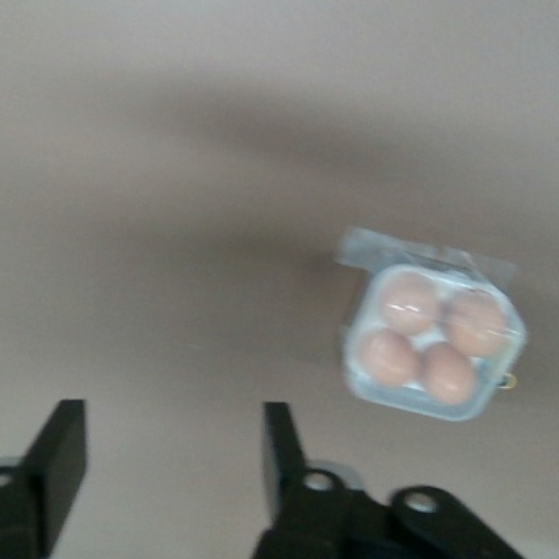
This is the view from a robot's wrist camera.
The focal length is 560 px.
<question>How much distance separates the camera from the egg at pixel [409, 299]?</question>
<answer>0.399 m</answer>
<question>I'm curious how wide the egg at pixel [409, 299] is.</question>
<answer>0.042 m</answer>
